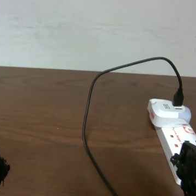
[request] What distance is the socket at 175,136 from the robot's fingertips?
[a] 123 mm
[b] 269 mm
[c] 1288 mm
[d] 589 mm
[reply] b
